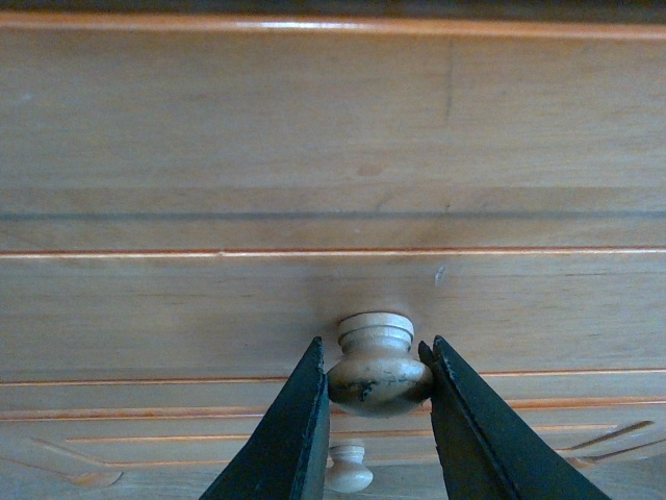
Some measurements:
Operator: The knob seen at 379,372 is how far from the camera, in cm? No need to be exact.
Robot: About 8 cm from the camera.
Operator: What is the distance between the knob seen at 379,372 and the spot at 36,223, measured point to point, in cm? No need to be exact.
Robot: Just about 7 cm.
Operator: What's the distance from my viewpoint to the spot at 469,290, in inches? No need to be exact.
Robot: That's 3 in.
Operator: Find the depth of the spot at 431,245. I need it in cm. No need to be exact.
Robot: Roughly 7 cm.
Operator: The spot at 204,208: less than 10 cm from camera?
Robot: Yes.
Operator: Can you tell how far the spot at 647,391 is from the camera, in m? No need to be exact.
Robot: 0.15 m from the camera.
